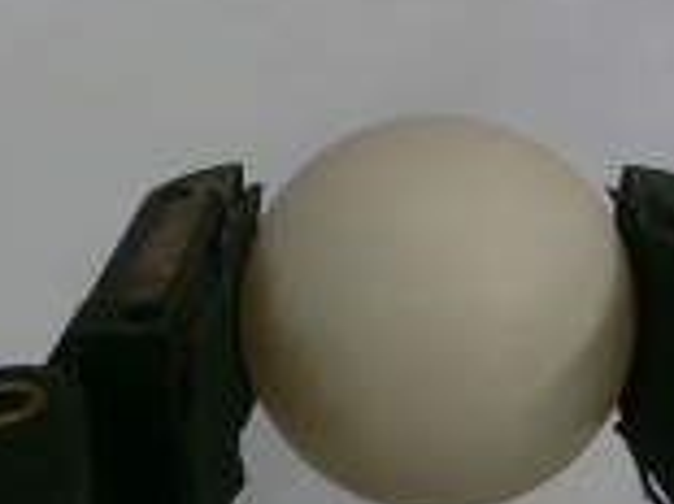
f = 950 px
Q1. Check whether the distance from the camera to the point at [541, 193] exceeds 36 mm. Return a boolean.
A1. True

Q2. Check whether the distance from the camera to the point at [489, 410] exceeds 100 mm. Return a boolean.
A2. False

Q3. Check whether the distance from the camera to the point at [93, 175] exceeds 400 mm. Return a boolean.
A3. False

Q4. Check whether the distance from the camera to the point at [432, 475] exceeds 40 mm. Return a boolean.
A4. True

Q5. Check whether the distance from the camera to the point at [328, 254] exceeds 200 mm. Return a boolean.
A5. False

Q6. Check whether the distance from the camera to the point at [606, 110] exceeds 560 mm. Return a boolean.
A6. False

